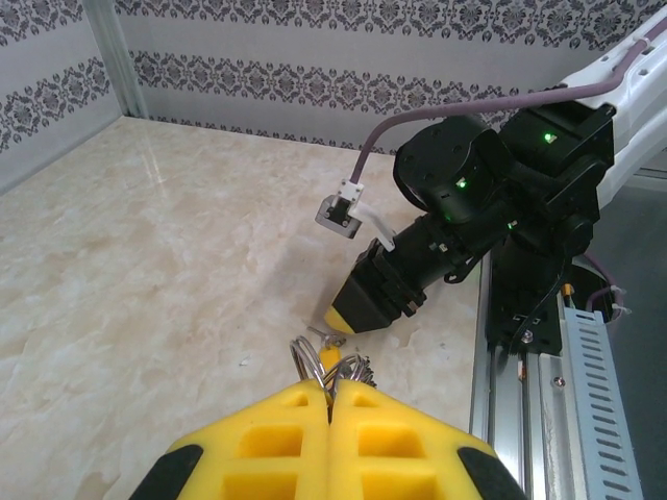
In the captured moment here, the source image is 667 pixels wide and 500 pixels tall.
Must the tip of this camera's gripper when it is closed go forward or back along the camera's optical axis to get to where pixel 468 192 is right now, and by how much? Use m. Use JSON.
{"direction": "forward", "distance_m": 0.192}

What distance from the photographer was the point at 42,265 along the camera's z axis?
0.508 metres

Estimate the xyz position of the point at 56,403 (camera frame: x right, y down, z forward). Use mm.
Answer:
(-249, 139, 374)

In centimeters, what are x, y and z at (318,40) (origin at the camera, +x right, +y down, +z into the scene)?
(-1.4, -35.6, 68.0)

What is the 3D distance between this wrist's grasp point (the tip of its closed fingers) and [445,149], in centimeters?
23.4

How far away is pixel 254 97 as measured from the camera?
786mm

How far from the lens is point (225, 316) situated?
0.446m

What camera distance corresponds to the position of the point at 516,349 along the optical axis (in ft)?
1.328

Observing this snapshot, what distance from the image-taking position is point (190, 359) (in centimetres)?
40.7

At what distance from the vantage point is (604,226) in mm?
547

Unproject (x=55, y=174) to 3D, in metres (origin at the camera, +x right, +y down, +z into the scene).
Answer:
(-0.444, -0.130, 0.666)

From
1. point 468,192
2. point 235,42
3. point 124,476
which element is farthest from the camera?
point 235,42

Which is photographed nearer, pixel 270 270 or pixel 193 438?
pixel 193 438

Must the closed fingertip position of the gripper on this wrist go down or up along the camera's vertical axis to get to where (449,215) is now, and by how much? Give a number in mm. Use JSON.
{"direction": "up", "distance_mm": 62}

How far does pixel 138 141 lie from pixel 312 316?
1.718ft

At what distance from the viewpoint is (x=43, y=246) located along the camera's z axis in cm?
53.4

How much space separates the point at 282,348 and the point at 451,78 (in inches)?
19.92

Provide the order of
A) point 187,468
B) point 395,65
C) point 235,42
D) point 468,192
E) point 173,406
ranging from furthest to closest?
point 235,42
point 395,65
point 173,406
point 468,192
point 187,468

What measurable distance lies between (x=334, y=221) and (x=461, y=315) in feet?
0.597

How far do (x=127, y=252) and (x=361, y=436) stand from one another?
1.715 feet

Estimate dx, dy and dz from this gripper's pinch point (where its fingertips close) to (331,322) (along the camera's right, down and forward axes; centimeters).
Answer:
(0.4, 3.2, 29.9)

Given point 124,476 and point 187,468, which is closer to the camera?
point 187,468

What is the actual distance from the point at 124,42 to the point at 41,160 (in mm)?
285

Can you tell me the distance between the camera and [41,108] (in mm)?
698

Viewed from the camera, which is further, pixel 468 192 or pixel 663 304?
pixel 663 304

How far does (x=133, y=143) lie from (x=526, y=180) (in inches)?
26.68

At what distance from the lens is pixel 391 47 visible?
65.0cm
